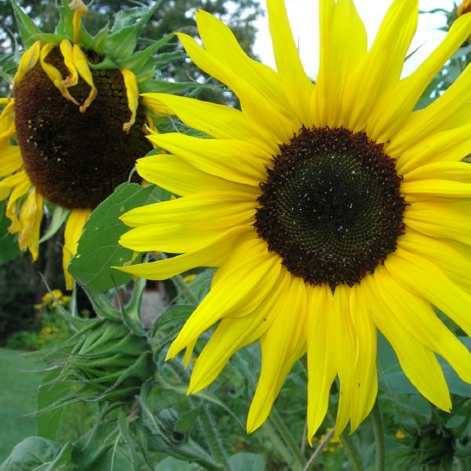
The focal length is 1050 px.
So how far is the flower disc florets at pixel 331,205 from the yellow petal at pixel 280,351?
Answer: 7.7 cm
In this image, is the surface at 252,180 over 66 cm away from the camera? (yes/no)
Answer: no
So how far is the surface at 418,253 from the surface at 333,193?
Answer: 5.5 cm
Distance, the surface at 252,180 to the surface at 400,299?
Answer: 8.4 cm
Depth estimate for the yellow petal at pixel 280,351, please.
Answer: 45.3 cm
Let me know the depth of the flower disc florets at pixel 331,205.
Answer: 49.0 cm
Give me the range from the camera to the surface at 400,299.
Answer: 45.2 cm
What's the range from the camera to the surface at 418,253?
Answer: 45.9 cm
